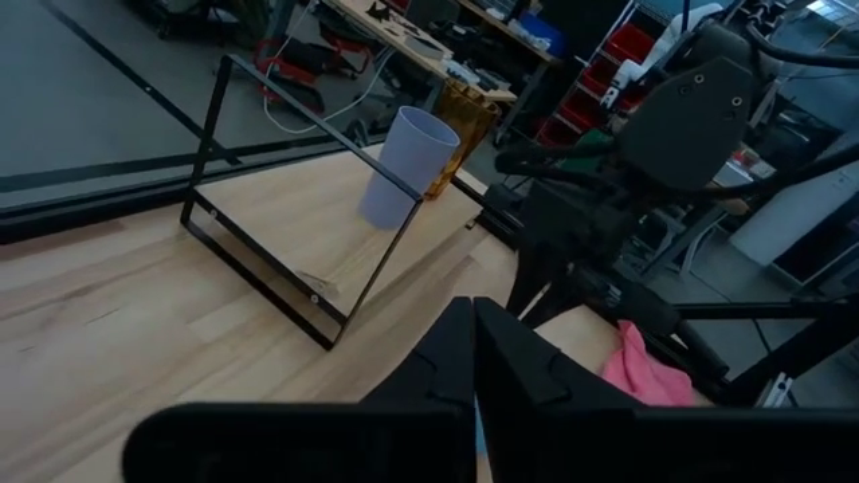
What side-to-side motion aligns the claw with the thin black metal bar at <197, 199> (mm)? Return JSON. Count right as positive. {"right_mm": -234}
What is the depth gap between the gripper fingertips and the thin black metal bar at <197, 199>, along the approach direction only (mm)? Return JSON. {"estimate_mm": 304}
